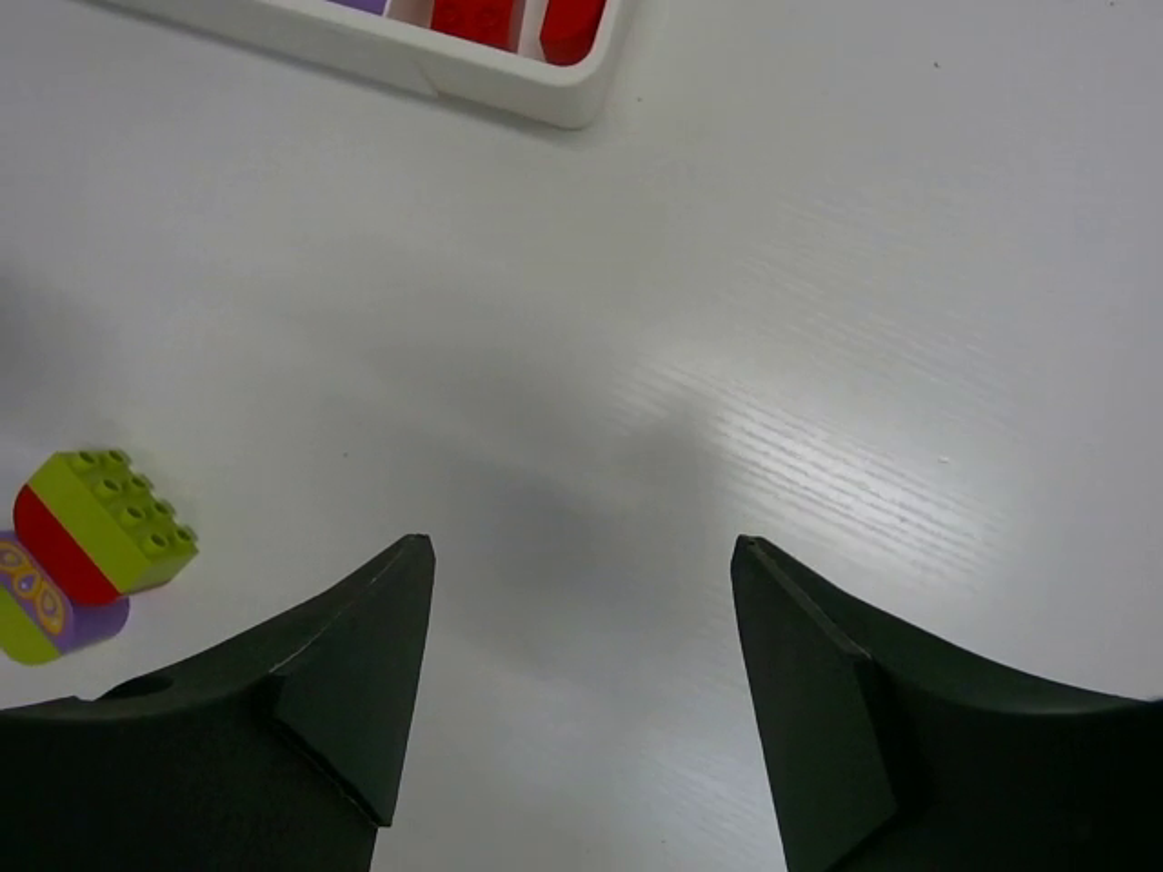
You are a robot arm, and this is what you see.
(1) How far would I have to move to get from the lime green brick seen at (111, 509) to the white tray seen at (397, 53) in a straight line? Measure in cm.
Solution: about 21.7 centimetres
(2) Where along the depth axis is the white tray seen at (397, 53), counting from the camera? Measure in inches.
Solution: about 10.2 inches
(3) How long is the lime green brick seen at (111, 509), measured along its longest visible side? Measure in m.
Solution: about 0.068 metres
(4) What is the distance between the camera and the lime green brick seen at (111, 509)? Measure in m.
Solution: about 0.296 metres
